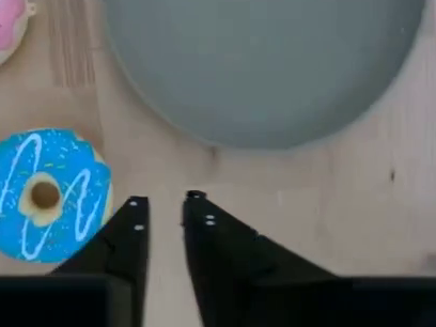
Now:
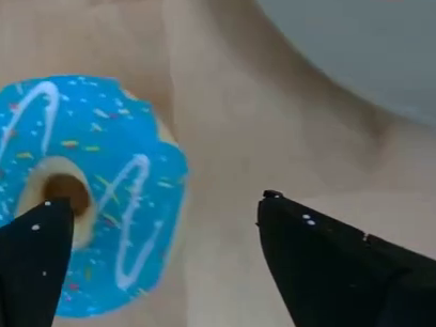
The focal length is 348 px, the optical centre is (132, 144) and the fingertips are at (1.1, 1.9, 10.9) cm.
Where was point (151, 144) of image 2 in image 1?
[91, 163]
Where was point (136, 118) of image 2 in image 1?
[82, 150]
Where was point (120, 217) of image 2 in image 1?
[76, 202]
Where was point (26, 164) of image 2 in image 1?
[25, 177]
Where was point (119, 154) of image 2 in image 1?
[75, 169]
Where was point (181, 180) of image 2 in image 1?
[107, 181]
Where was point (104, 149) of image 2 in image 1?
[67, 166]
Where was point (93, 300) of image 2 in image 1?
[63, 249]
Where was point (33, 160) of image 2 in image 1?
[29, 175]
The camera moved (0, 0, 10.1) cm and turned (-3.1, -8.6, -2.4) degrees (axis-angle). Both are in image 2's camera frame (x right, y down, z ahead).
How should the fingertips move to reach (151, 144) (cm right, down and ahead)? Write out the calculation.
Same point in image 1: (91, 163)
Lens distortion: small
Corrected for the turn = (91, 163) rotated by (3.1, 8.6, 2.4) degrees = (143, 143)
Parallax in x = 143 - 151 = -8 px, too small to triangulate
Depth by eye ≈ 9.9 cm
Right of the camera = (x - centre x) × depth / focal length = (151 - 132) × 9.9 / 348 = 0.5 cm
Down from the camera = (y - centre y) × depth / focal length = (144 - 144) × 9.9 / 348 = 0.0 cm
From the fingertips = (right, down, depth) - fingertips = (0.5, 0.0, 9.9) - (1.1, 1.9, 10.9) = (-0.6, -1.9, -1.0) cm
Between the fingers? no
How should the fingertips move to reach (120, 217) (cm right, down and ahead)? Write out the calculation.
Same point in image 1: (76, 202)
Lens distortion: small
Corrected for the turn = (76, 202) rotated by (3.1, 8.6, 2.4) degrees = (127, 181)
Parallax in y = 181 - 217 = -36 px
Pixels from centre = 181 - 144 = 37 px
Depth = (focal length × move down - pixels from centre × move ahead) / parallax = (348 × 0 - 37 × 10.1) / (-36) = (0 - 373.7) / (-36) = -373.7 / (-36) = 10.4 cm
Right of the camera = (x - centre x) × depth / focal length = (120 - 132) × 10.4 / 348 = -0.4 cm
Down from the camera = (y - centre y) × depth / focal length = (217 - 144) × 10.4 / 348 = 2.2 cm
From the fingertips = (right, down, depth) - fingertips = (-0.4, 2.2, 10.4) - (1.1, 1.9, 10.9) = (-1.5, 0.3, -0.5) cm
Between the fingers? yes
